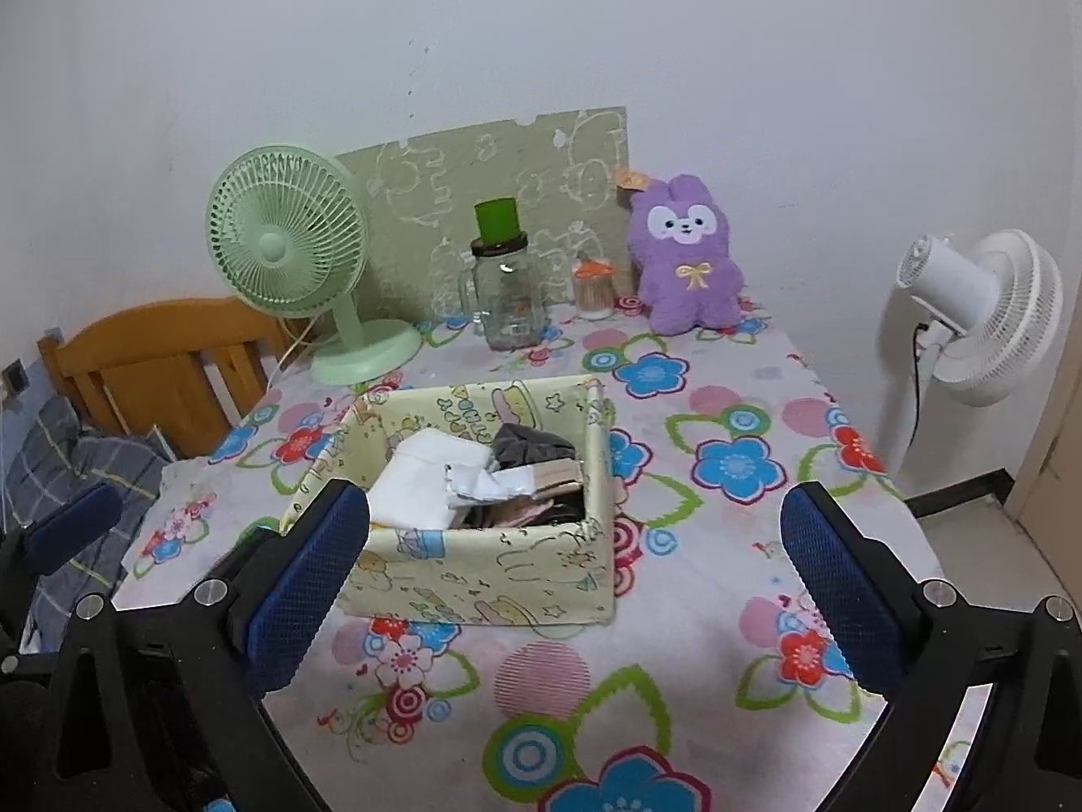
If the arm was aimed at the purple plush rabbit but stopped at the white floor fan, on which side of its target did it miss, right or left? Right
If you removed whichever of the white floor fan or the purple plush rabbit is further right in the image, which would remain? The purple plush rabbit
